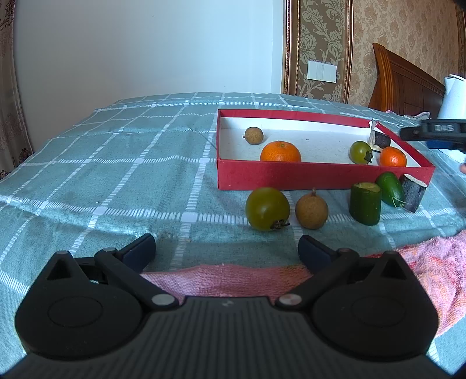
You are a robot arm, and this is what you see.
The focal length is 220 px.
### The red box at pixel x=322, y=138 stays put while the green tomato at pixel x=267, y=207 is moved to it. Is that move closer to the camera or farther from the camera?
farther

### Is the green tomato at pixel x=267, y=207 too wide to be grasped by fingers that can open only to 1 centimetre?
Yes.

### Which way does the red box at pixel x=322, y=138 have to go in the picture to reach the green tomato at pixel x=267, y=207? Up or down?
down

